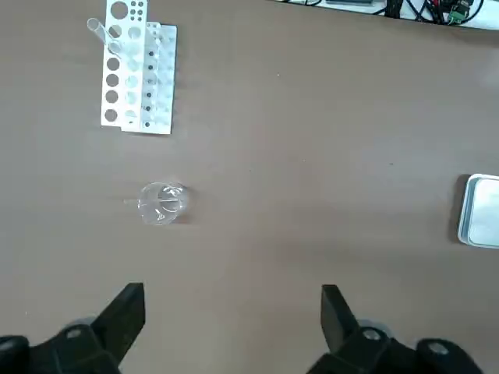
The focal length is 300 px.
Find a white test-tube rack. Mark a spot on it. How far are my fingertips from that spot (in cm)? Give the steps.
Where the fingertips would meet: pixel (234, 289), depth ≈ 15.6 cm
White test-tube rack: pixel (139, 46), depth ≈ 52.2 cm
Ahead = object depth − fingertip depth = 52.2 − 15.6 = 36.6 cm
Right of the fingertips ≈ -18.6 cm
Down from the fingertips ≈ -30.3 cm
Straight-line distance = √(ahead² + right² + down²) = √(36.6² + (-18.6)² + (-30.3)²) = 51.0 cm
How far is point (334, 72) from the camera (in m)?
0.622
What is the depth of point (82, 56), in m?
0.616
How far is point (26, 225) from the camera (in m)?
0.637
